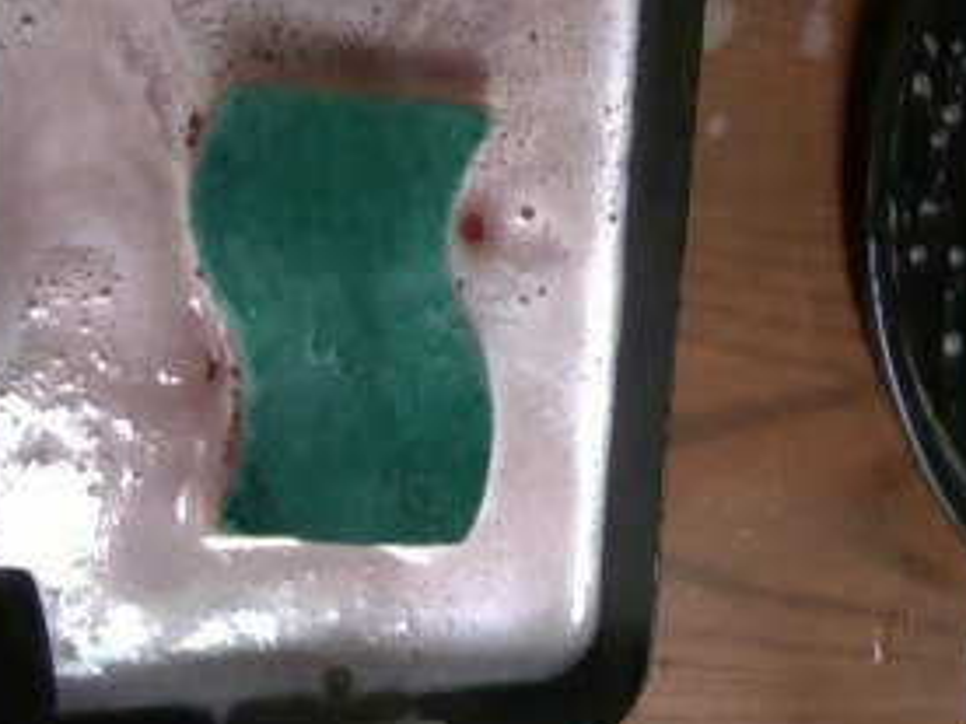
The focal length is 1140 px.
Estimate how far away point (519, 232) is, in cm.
30.7
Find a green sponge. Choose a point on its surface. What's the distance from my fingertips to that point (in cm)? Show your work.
Where the fingertips would meet: pixel (507, 636), depth ≈ 9.5 cm
Green sponge: pixel (334, 166), depth ≈ 27.4 cm
Forward = object depth - fingertip depth = 27.4 - 9.5 = 17.9 cm
Right of the fingertips ≈ -4.3 cm
Down from the fingertips ≈ -5.0 cm
Straight-line distance = √(forward² + right² + down²) = √(17.9² + (-4.3)² + (-5.0)²) = 19.1 cm
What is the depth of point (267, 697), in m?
0.305
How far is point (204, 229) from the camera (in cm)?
27.2
